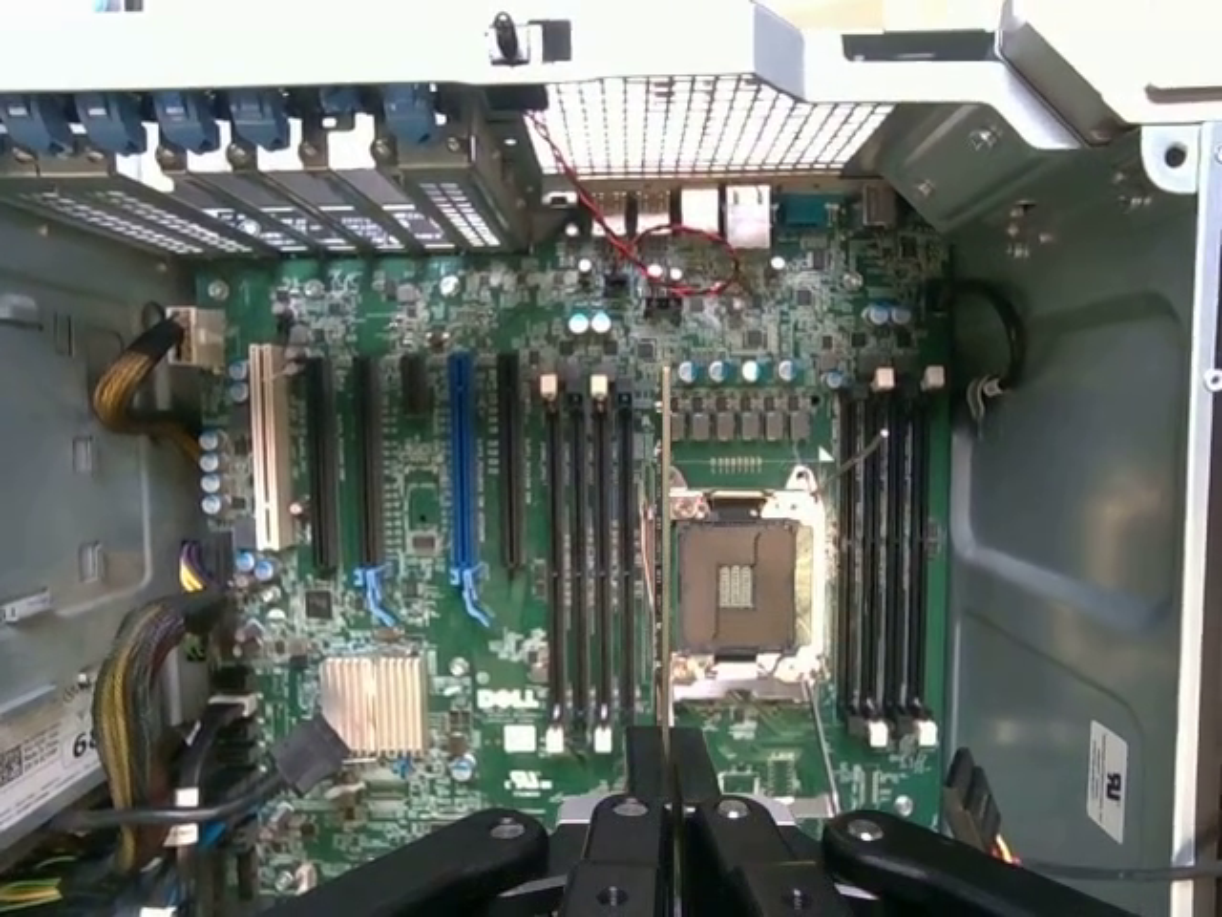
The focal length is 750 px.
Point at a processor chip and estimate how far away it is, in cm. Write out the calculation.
Location: (736, 564)
Endpoints: (738, 522), (738, 654)
Apparent span = 654 − 522 = 132 px
Physical span ≈ 5.8 cm
Depth = focal length × physical span / apparent span = 750 × 5.8 / 132 = 33.0 cm
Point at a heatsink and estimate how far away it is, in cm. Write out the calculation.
Location: (375, 696)
Endpoints: (322, 708), (427, 704)
Apparent span = √((427 − 322)² + (708 − 704)²) = 105 px
Physical span ≈ 4.6 cm
Depth = focal length × physical span / apparent span = 750 × 4.6 / 105 = 32.9 cm
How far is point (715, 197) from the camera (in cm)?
29.1
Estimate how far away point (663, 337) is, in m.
0.324
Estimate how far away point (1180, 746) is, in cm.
17.7
